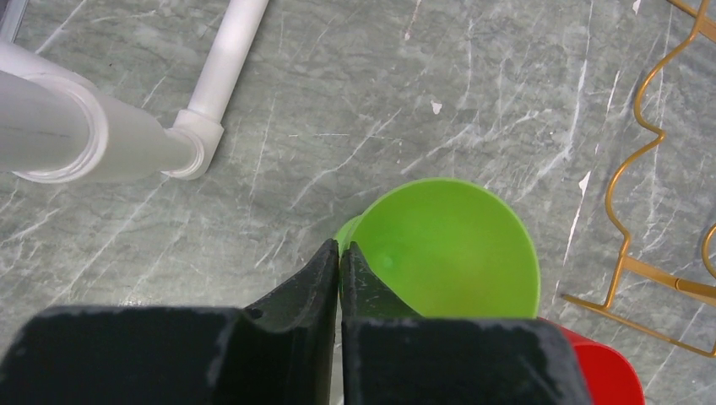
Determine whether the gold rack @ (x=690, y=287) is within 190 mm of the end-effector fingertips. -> No
